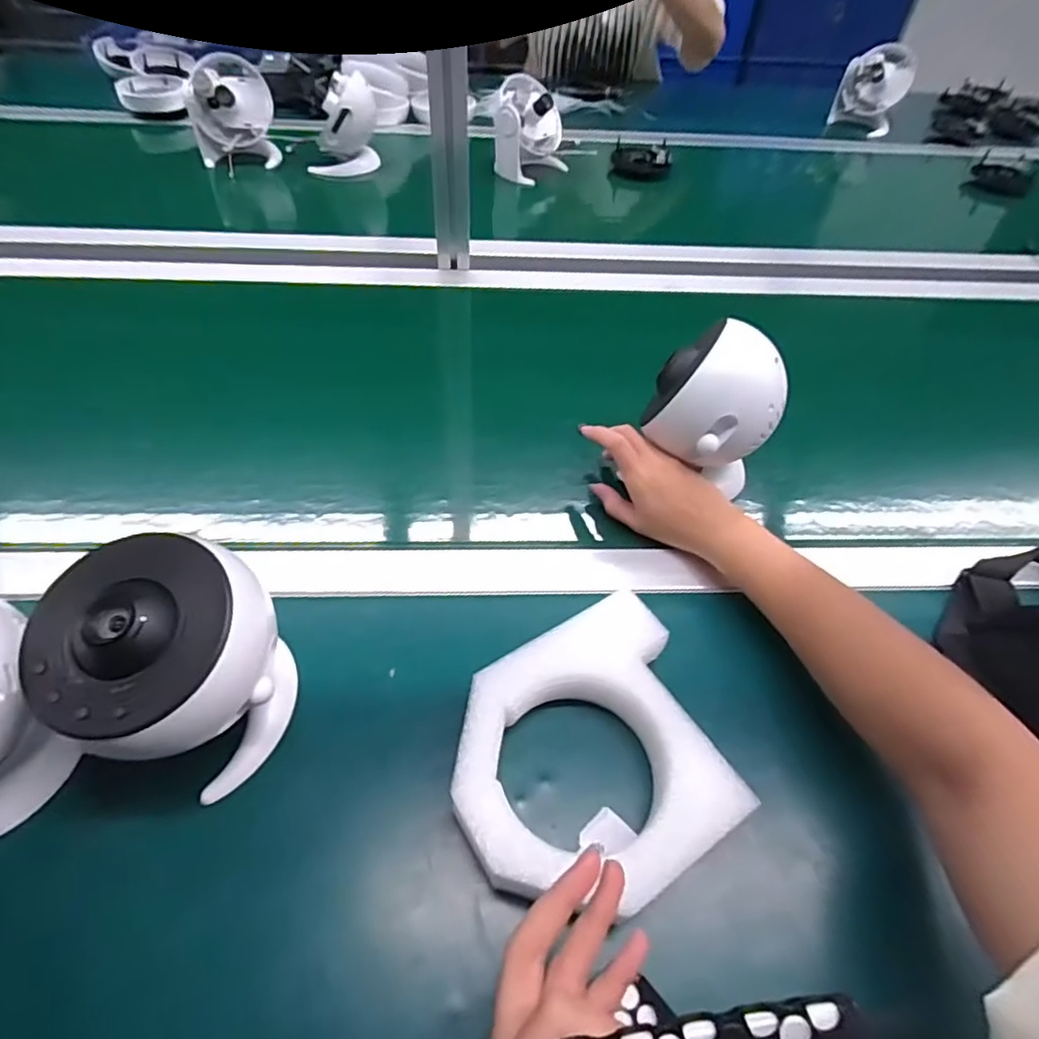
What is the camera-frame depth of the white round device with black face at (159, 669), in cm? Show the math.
Edges: (38, 602), (294, 712)
Actual size across the line of sight ≈ 15.8 cm
Apparent size = √((294 − 38)² + (712 − 602)²) = 279 px
Focal length ≈ 600 px
Depth = focal length × actual size ÷ apparent size = 600 × 15.8 ÷ 279 = 34.0 cm
